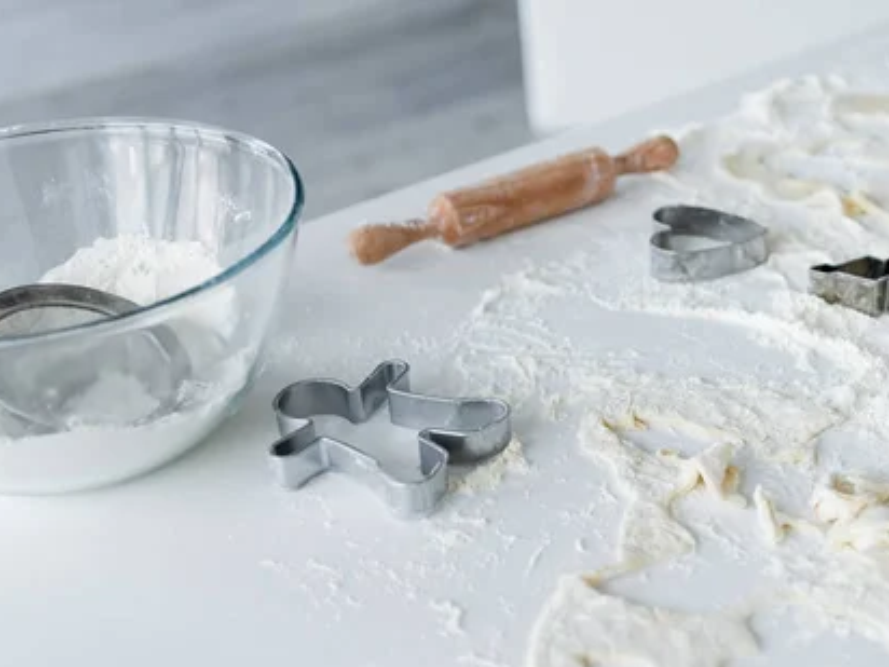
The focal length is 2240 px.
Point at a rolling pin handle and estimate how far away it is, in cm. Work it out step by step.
Location: (389, 238)
Endpoints: (350, 249), (439, 229)
Size in the image = sqrt((439 - 350)**2 + (249 - 229)**2) = 91 px
True size ~ 5.0 cm
Distance = focal length * true size / size in the image = 2240 * 5.0 / 91 = 123.1 cm
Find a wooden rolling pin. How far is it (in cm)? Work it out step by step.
Location: (514, 201)
Endpoints: (350, 249), (674, 150)
Size in the image = sqrt((674 - 350)**2 + (249 - 150)**2) = 339 px
True size ~ 19.2 cm
Distance = focal length * true size / size in the image = 2240 * 19.2 / 339 = 126.9 cm
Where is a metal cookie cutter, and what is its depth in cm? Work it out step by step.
Location: (357, 404)
Endpoints: (279, 430), (510, 439)
Size in the image = sqrt((510 - 279)**2 + (439 - 430)**2) = 231 px
True size ~ 11.1 cm
Distance = focal length * true size / size in the image = 2240 * 11.1 / 231 = 107.6 cm
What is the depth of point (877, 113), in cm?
140.8
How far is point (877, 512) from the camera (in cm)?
101.8
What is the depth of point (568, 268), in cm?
123.8
